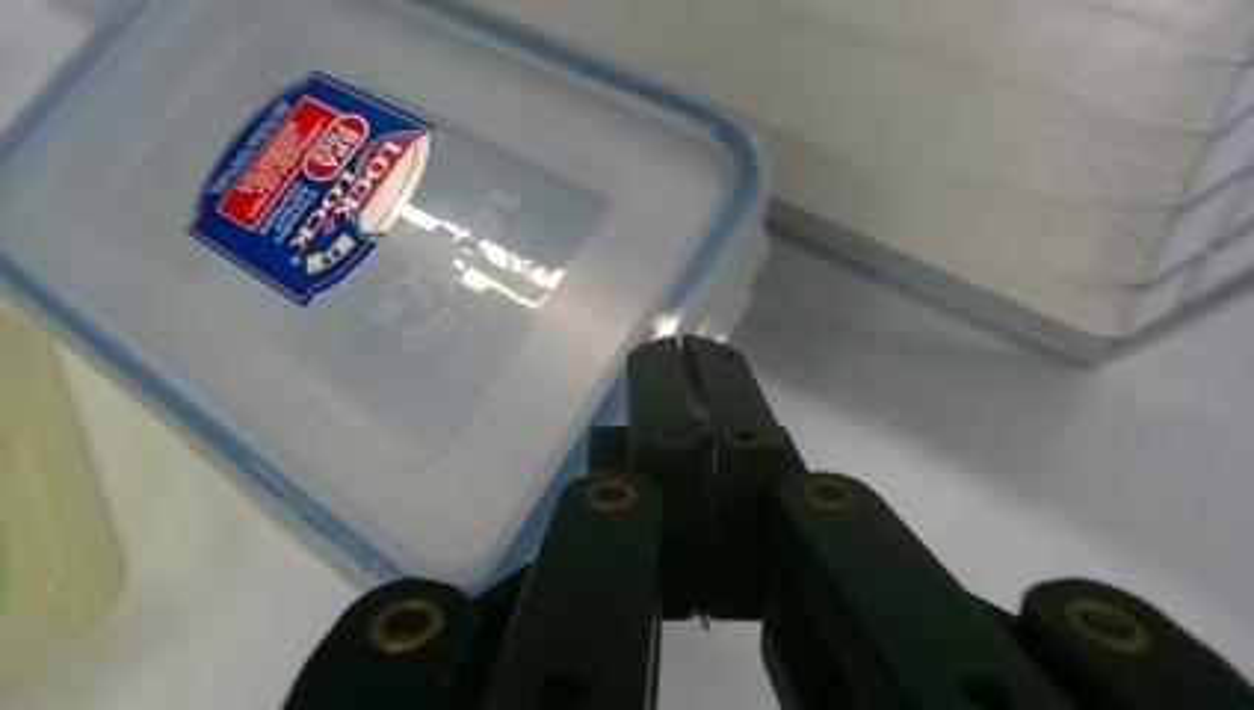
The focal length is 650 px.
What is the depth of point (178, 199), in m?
0.16
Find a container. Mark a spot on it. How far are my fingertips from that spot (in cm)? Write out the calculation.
Where the fingertips would meet: pixel (676, 391), depth ≈ 11.2 cm
Container: pixel (362, 214), depth ≈ 14.7 cm
Ahead = object depth - fingertip depth = 14.7 - 11.2 = 3.5 cm
Right of the fingertips ≈ -6.9 cm
Down from the fingertips ≈ -3.9 cm
Distance = √(ahead² + right² + down²) = √(3.5² + (-6.9)² + (-3.9)²) = 8.7 cm
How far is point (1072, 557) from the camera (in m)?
0.17
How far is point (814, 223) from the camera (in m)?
0.19
